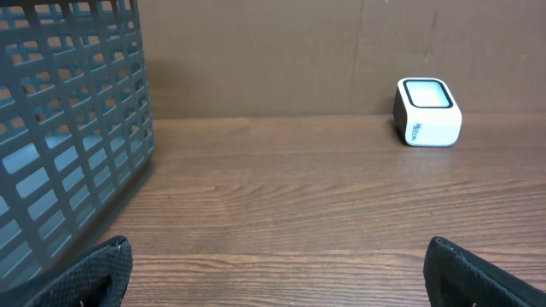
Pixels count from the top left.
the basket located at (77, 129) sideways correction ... Left: 7 inches.
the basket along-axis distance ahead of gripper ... 7 inches.
